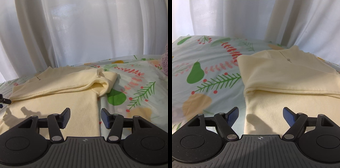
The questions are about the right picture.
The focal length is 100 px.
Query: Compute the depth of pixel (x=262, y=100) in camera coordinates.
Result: about 20.6 cm
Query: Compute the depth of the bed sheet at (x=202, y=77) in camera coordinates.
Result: about 23.3 cm
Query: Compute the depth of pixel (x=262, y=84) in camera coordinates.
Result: about 20.8 cm
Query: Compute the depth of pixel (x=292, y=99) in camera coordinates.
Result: about 21.7 cm
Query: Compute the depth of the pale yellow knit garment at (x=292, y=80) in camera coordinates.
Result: about 23.9 cm
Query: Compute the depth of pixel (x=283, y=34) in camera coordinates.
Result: about 36.9 cm
